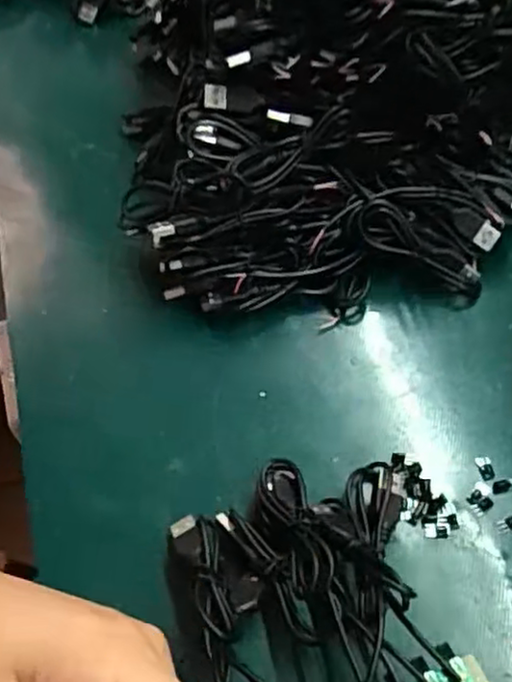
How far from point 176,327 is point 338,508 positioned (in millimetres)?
152

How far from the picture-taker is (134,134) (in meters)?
0.496

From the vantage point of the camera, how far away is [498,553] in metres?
0.306

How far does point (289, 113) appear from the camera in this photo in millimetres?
409

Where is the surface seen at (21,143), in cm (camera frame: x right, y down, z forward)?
(-19.0, -15.3, 63.1)

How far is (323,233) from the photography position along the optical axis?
0.406m

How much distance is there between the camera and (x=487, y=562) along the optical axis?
30.4 cm

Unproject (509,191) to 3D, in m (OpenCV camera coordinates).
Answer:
(0.151, -0.083, 0.416)

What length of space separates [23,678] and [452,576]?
205 mm

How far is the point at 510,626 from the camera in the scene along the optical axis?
284mm

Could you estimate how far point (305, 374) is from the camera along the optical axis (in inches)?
14.82

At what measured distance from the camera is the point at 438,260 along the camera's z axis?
0.405 metres

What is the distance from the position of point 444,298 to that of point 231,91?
16.5cm

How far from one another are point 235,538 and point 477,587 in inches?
4.60

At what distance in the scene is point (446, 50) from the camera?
0.406 m

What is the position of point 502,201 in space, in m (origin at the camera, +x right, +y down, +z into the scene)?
(0.147, -0.077, 0.414)

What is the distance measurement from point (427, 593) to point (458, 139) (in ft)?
0.867
